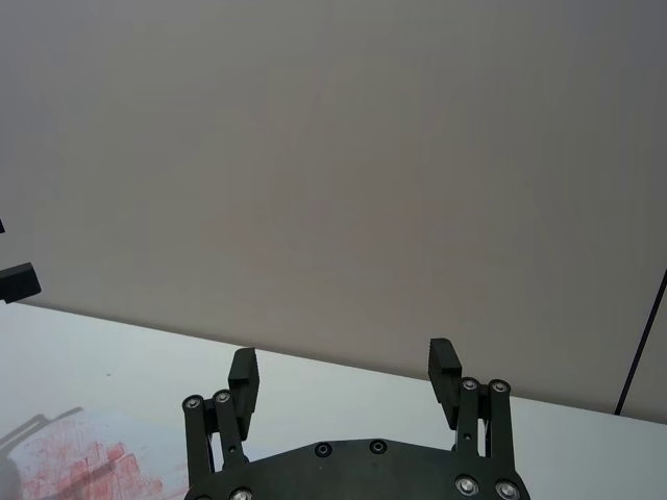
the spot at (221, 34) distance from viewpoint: 36.7 cm
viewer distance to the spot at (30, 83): 41.9 cm
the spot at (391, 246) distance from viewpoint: 41.1 cm
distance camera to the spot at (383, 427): 37.5 cm
